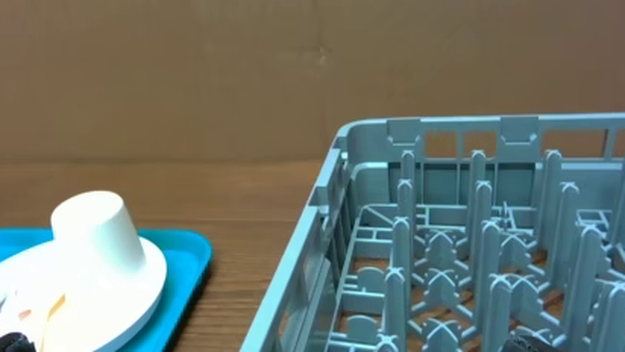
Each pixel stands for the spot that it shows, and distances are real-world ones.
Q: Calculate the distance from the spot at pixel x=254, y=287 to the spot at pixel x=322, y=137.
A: Around 27.4 cm
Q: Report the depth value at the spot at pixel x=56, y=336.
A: Around 35.7 cm
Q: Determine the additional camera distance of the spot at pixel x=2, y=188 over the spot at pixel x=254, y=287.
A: Around 24.8 cm
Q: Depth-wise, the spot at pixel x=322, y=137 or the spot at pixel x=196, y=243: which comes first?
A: The spot at pixel x=196, y=243
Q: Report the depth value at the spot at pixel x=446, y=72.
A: Around 57.5 cm
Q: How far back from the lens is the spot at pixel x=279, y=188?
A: Around 57.8 cm
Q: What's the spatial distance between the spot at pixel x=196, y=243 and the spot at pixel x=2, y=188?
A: Around 39.5 cm
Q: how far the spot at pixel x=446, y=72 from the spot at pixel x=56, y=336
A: Around 47.4 cm
